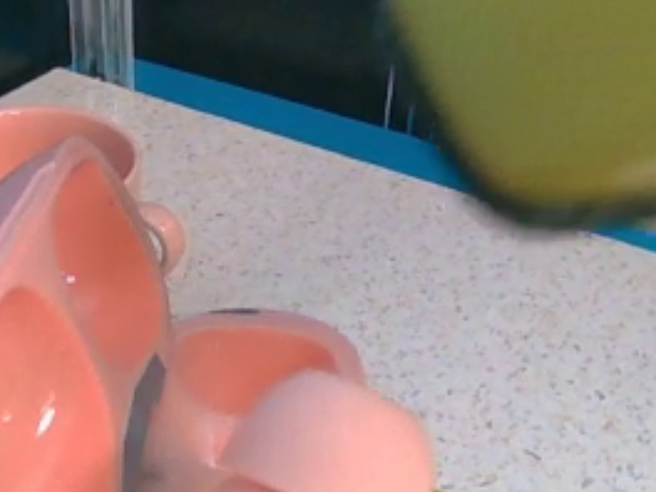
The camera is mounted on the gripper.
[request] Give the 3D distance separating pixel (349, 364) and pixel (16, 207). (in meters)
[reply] 0.037 m.
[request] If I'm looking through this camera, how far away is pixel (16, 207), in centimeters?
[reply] 7.6 cm.
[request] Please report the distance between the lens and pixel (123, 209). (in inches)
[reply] 3.7 in.
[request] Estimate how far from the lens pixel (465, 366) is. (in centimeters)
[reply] 49.9 cm.
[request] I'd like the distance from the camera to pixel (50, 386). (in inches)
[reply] 2.7 in.
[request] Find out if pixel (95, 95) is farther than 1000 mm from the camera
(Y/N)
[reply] N.
